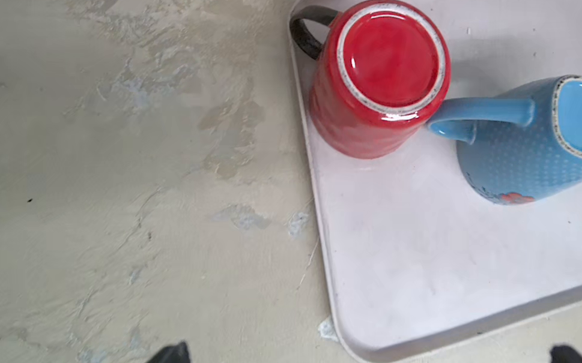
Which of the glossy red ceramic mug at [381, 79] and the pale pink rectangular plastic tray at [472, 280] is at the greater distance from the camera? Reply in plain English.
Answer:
The pale pink rectangular plastic tray is more distant.
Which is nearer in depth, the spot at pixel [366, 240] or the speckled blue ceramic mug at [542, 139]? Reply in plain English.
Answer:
It looks like the speckled blue ceramic mug at [542, 139] is nearer.
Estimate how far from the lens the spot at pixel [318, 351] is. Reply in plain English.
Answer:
It's about 0.299 meters away.
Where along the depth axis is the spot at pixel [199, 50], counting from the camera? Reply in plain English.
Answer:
It's 0.309 meters away.
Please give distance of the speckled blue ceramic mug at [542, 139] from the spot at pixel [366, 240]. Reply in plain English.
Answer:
Around 0.138 meters.
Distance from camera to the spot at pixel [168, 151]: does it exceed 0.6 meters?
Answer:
No
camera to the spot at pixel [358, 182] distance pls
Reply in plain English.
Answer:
The camera is 0.301 meters from the spot at pixel [358, 182].
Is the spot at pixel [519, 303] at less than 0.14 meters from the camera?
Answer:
No
